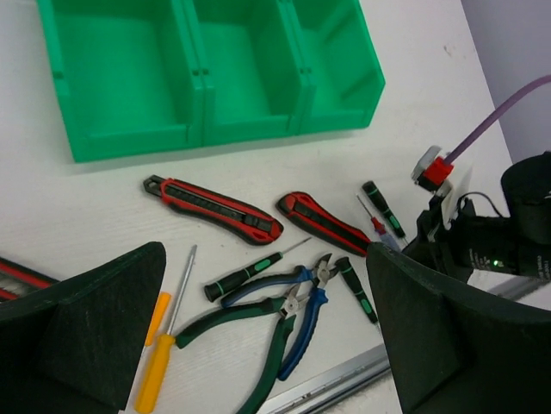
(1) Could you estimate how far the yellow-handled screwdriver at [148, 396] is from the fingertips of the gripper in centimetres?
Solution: Approx. 23.7 cm
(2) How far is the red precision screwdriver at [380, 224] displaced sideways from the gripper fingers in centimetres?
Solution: Right: 14.9 cm
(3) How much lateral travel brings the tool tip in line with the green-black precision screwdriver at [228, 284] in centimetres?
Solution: Left: 4.5 cm
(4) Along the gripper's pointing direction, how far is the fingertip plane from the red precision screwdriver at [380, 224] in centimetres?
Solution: Approx. 20.2 cm
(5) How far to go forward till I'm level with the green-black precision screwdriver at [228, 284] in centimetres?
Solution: Approx. 8.1 cm
